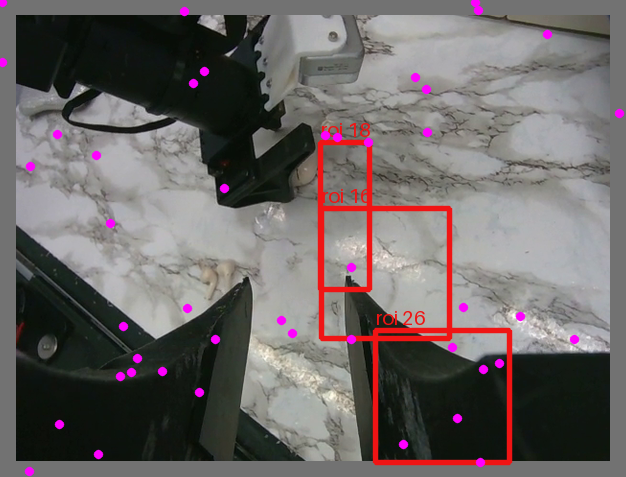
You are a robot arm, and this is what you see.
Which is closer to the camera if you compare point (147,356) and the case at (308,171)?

Point (147,356)

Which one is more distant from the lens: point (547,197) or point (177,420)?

Point (547,197)

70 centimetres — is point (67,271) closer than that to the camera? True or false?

True

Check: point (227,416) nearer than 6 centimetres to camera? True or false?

False

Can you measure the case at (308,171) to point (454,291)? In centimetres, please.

~17.0 centimetres

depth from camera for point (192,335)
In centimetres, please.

~9.1 centimetres

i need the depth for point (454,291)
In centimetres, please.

~30.7 centimetres

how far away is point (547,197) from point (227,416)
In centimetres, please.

~30.1 centimetres

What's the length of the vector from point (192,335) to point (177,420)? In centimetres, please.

~2.5 centimetres

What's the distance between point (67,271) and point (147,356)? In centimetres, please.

~47.4 centimetres

